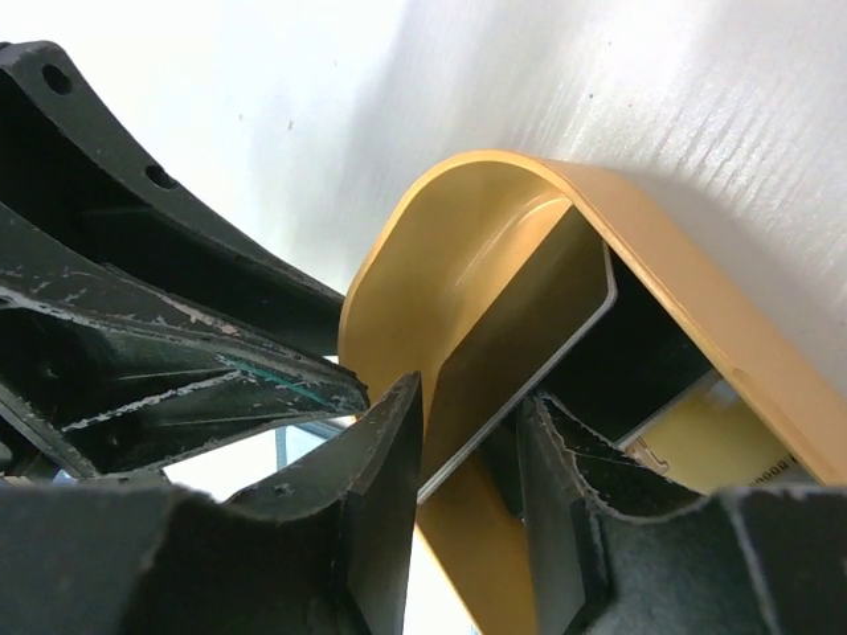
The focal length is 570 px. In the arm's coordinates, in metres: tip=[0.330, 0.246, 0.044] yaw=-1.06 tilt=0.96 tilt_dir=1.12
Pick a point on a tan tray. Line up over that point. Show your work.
Tan tray: pixel (502, 224)
Going straight down, the gripper lands at: (493, 375)
Offset right in the picture ≈ -0.007 m
Offset up in the picture ≈ 0.041 m
Picture right, in the arm's axes = (cos(yaw), sin(yaw)) = (cos(-1.06), sin(-1.06)) = (0.489, -0.872)
Picture up, in the arm's axes = (-sin(yaw), cos(yaw)) = (0.872, 0.489)
Move = offset right × picture right + offset up × picture up = -0.007 × (0.489, -0.872) + 0.041 × (0.872, 0.489) = (0.032, 0.026) m
New position = tip + move = (0.330, 0.246) + (0.032, 0.026) = (0.362, 0.272) m
Distance to move = √(0.032² + 0.026²) = 0.041 m
Lined up before moving (within 0.02 m)? 0.041 ≥ 0.02, so no
